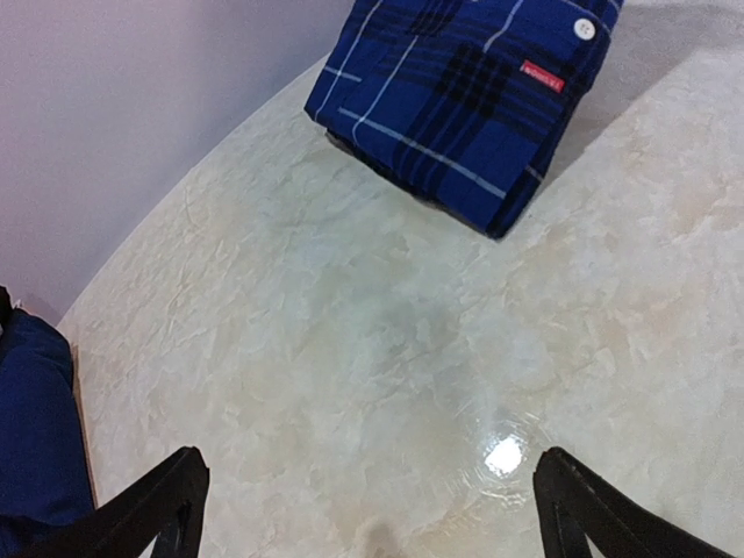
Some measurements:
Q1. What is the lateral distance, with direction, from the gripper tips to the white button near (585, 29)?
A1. 11.6 cm right.

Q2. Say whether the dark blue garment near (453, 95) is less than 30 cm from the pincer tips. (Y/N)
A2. Y.

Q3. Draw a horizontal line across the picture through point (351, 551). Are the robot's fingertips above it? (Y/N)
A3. Y.

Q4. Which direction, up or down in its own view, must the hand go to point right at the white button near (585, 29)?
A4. Up.

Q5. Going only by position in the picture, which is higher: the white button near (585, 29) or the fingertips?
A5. The white button near (585, 29).

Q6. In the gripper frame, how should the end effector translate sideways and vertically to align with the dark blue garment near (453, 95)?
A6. 4.8 cm right and 9.1 cm up.

